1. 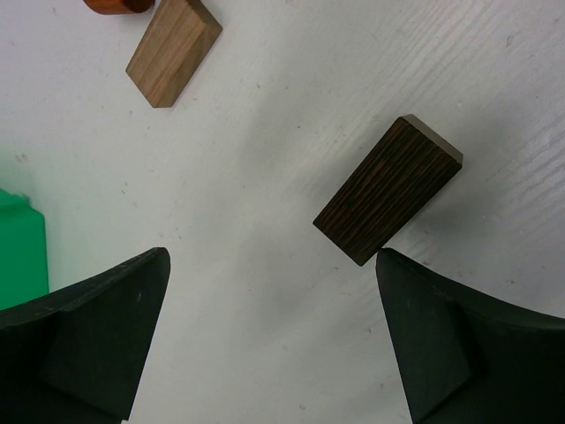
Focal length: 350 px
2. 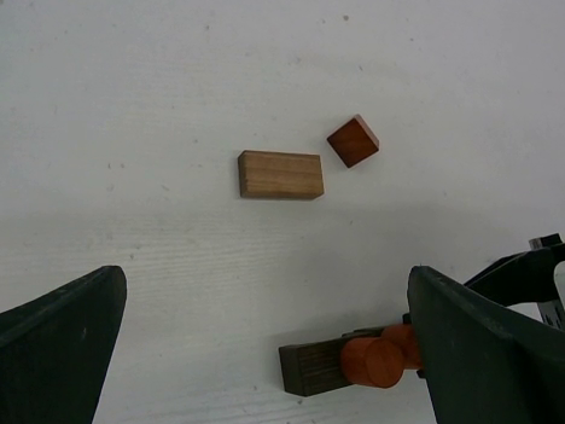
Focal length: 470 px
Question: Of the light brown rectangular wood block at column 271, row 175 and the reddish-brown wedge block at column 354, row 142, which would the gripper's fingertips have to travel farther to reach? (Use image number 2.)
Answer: the reddish-brown wedge block

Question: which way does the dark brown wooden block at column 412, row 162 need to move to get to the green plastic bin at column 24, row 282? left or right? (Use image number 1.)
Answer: left

